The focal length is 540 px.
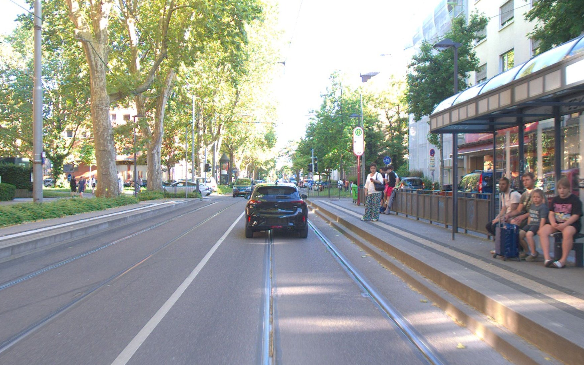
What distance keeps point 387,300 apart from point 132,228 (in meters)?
12.0

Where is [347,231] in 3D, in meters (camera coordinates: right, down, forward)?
(1.53, 1.28, 14.91)

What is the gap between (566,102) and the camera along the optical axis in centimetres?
747

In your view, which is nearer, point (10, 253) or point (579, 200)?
point (579, 200)

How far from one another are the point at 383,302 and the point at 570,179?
136 inches

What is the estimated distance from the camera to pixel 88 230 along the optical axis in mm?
14037

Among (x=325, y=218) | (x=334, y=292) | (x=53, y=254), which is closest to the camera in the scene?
(x=334, y=292)

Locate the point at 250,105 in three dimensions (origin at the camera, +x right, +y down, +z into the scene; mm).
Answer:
(-4818, -8467, 62337)

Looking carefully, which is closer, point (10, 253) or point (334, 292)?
point (334, 292)

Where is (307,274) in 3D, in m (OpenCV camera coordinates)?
(0.25, 1.45, 8.95)

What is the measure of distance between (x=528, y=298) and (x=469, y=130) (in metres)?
6.39

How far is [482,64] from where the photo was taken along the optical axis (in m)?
35.8

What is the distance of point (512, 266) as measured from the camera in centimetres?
767

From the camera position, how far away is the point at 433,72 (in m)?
30.4

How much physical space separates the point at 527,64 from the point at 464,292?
10.4ft

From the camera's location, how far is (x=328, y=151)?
74.4m

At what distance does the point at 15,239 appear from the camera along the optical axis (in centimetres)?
1124

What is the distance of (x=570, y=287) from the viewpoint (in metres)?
6.18

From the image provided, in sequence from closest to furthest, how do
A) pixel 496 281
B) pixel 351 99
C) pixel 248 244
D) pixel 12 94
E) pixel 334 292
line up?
pixel 496 281, pixel 334 292, pixel 248 244, pixel 351 99, pixel 12 94

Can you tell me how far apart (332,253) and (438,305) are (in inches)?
205

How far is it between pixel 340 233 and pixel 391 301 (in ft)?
28.4

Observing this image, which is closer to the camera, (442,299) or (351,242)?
(442,299)

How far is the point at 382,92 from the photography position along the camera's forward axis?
2835 inches
